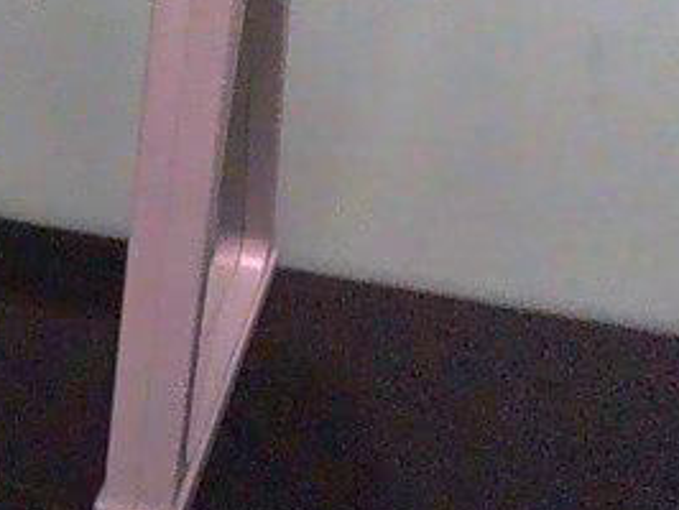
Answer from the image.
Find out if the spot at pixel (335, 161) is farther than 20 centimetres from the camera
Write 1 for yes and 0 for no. 1
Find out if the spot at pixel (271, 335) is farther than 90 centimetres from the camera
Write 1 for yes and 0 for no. 0
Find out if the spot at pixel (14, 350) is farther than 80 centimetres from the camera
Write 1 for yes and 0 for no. 0
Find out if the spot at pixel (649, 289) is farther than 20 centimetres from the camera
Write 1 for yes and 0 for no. 1
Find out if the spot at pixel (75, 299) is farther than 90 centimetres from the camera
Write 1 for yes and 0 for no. 0
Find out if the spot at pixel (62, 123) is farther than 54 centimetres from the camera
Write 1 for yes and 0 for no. 0
